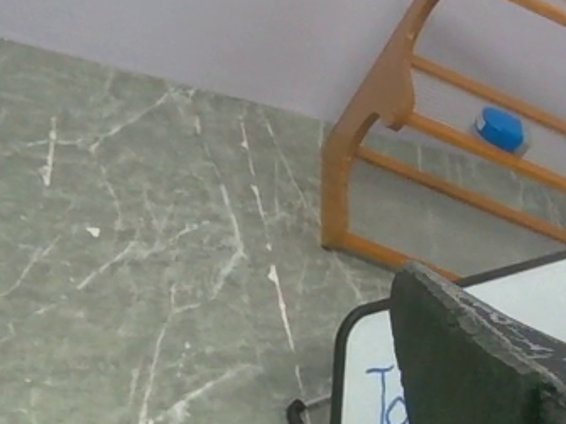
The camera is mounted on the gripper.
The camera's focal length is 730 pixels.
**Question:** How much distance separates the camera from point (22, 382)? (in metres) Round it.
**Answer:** 0.51 metres

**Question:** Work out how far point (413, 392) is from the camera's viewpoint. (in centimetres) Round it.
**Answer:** 14 centimetres

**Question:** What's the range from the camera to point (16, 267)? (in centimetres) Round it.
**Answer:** 58 centimetres

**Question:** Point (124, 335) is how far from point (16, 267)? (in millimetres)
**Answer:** 105 millimetres

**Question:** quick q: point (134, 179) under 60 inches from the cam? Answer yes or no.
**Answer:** Yes

